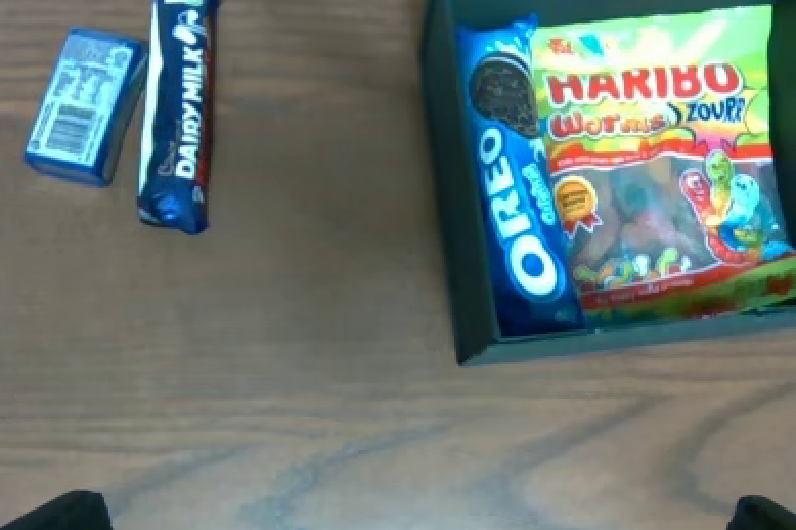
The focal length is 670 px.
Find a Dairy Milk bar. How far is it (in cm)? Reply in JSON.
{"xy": [179, 99], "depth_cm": 33.9}
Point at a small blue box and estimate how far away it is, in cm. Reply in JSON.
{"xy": [86, 109], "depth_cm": 33.7}
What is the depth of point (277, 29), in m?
0.380
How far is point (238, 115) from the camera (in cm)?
36.7
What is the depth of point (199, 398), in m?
0.335
